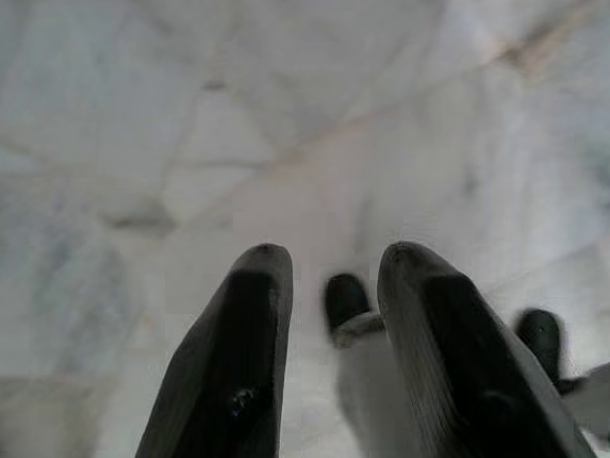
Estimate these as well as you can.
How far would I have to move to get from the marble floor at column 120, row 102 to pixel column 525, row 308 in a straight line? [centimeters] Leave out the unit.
78.6
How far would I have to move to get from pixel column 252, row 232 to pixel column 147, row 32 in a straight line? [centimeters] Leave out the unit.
45.3
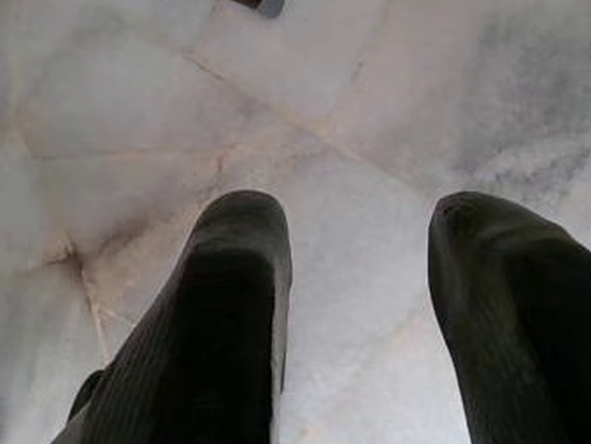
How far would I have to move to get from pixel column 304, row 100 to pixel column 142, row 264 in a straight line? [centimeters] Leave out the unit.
21.5
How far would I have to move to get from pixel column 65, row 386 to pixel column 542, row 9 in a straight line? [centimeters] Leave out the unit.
56.9
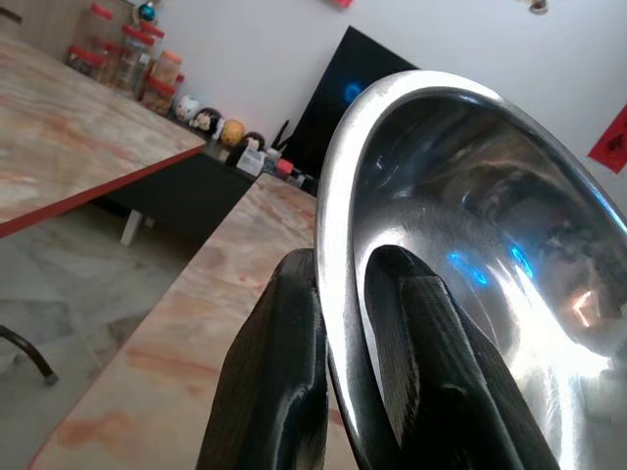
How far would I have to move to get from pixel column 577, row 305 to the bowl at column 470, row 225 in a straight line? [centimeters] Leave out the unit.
6.0
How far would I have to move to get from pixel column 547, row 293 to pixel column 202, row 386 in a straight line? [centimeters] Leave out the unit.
25.1
